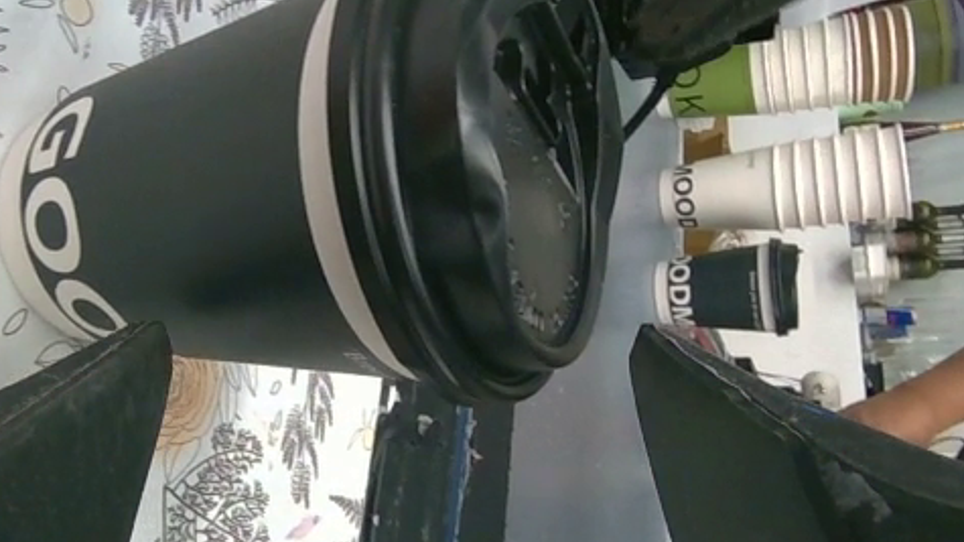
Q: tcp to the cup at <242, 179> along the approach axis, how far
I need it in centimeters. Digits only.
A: 0.7
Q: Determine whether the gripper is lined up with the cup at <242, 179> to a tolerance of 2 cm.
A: No
